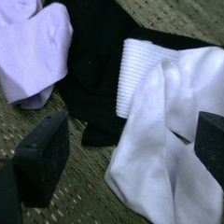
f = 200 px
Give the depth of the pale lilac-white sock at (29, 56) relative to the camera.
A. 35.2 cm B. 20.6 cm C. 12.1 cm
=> B
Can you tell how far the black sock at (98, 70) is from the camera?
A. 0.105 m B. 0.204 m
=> B
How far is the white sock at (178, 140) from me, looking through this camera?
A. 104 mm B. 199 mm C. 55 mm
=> B
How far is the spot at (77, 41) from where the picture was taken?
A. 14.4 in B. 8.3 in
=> B
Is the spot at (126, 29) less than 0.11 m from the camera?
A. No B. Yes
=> A
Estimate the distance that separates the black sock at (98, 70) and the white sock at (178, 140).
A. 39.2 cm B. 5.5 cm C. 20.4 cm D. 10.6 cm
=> D
